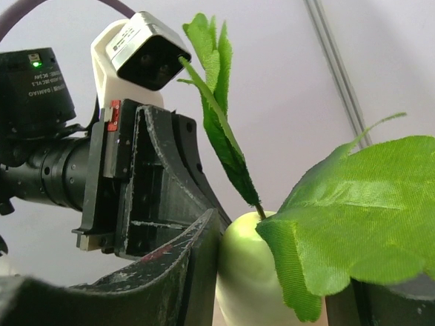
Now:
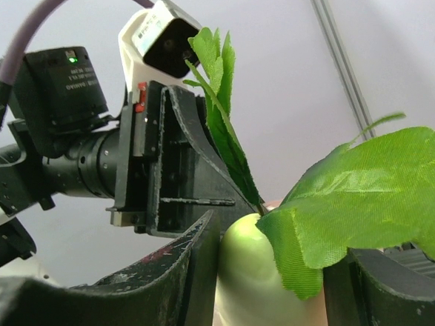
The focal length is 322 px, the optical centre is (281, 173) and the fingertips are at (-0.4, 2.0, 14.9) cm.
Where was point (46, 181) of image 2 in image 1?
[4, 185]
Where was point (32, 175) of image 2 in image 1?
out of view
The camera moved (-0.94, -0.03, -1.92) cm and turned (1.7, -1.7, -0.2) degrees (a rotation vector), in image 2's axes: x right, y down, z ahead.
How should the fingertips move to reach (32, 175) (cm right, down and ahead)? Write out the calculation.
Same point in image 1: out of view, so can't triangulate
Estimated depth ~ 26.3 cm
Right of the camera ~ -20.7 cm
Down from the camera ~ 0.2 cm
From the fingertips = (right, down, depth) - fingertips = (-20.7, 0.2, 26.3) - (-0.4, 2.0, 14.9) = (-20.3, -1.8, 11.4) cm
Would the fingertips close on that exact spot? no
